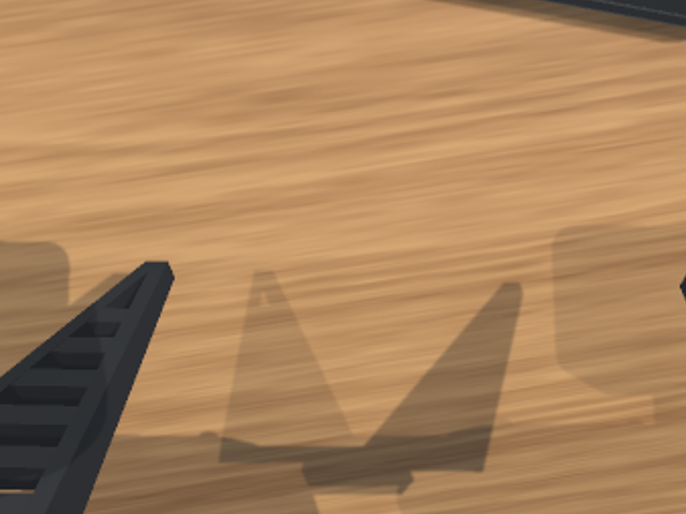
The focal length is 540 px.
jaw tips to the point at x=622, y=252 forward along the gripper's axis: 3 cm
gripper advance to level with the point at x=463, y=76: 5 cm
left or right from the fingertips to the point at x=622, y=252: right
